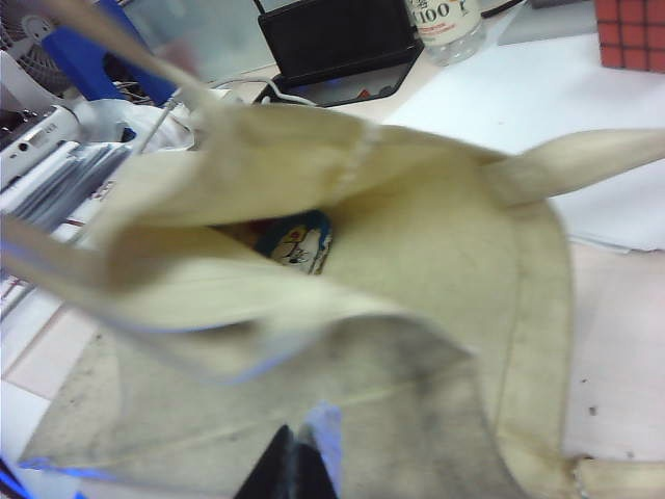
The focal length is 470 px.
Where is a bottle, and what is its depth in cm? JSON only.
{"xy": [449, 25], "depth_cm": 47.9}
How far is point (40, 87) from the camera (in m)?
0.856
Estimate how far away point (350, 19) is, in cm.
60.1
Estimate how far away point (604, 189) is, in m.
0.304
